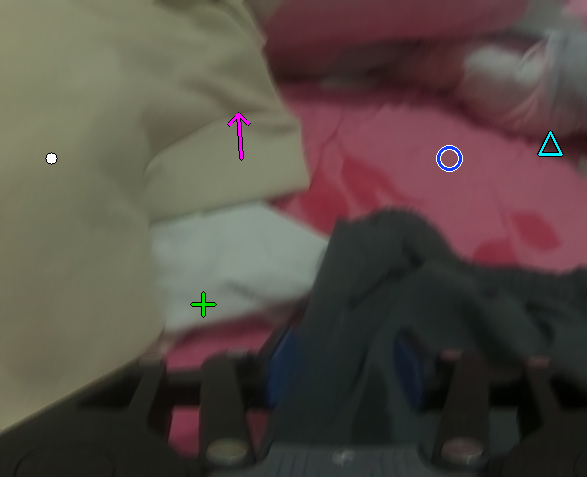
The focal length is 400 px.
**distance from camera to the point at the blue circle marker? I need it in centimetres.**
~33.7 cm

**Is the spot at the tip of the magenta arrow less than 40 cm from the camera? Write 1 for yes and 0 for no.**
1

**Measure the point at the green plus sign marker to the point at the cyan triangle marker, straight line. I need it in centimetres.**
~41.0 cm

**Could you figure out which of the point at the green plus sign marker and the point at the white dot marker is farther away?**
the point at the green plus sign marker

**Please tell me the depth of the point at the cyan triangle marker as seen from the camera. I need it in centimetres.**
~37.6 cm

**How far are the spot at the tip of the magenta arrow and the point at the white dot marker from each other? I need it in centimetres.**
~15.9 cm

